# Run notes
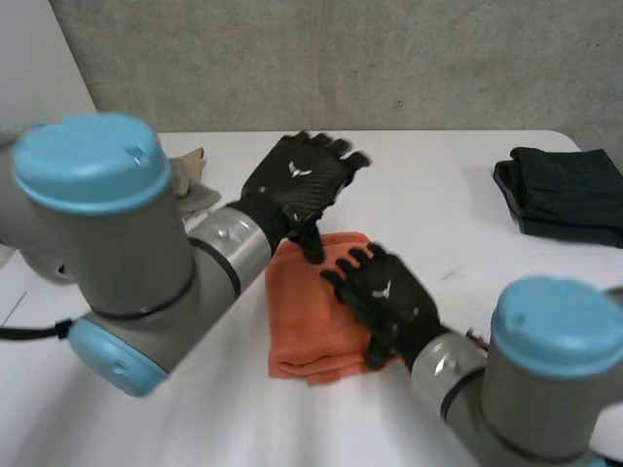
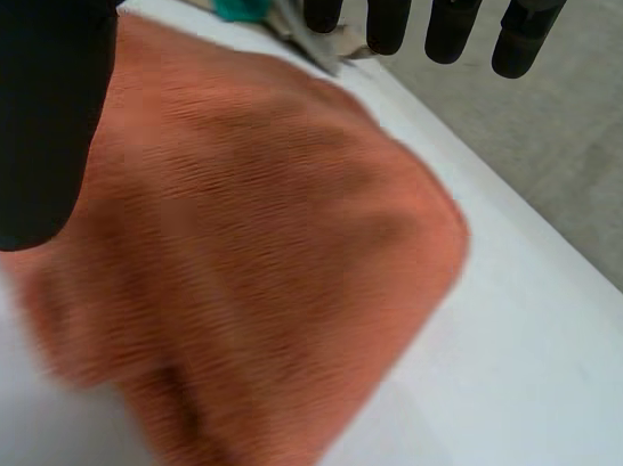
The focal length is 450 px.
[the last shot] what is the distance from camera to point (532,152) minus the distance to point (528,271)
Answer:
~241 millimeters
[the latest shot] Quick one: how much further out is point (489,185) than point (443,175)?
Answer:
~105 millimeters
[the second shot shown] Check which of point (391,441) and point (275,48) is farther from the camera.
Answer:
Point (275,48)
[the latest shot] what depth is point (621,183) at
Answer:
~604 millimeters
